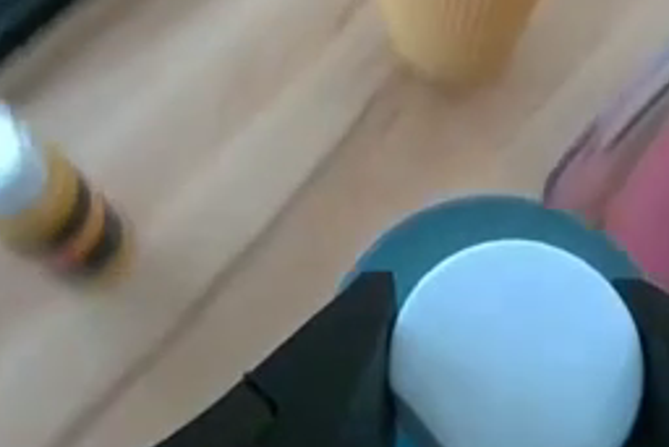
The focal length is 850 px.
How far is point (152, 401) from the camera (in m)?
0.311
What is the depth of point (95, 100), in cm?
35.5
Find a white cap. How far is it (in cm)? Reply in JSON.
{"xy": [513, 343], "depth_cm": 8.8}
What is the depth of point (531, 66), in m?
0.369
